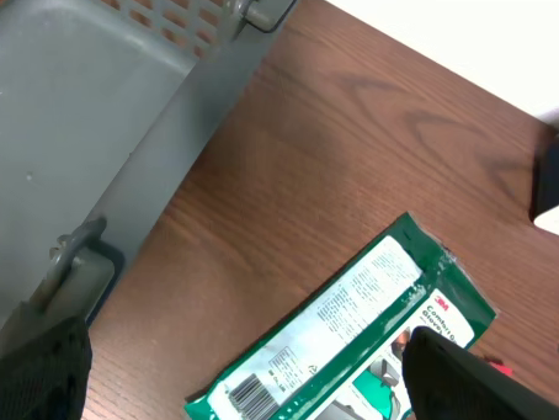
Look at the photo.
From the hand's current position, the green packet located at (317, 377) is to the right.
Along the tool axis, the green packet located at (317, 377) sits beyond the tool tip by 7.2 in.
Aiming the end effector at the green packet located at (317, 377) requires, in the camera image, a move down.
